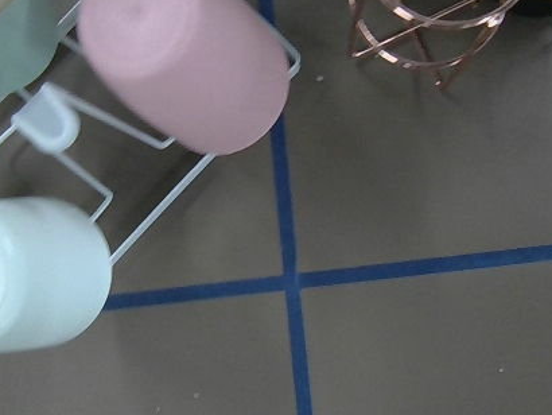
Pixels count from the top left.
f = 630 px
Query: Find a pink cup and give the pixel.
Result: x=185, y=51
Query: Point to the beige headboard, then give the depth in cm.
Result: beige headboard not visible
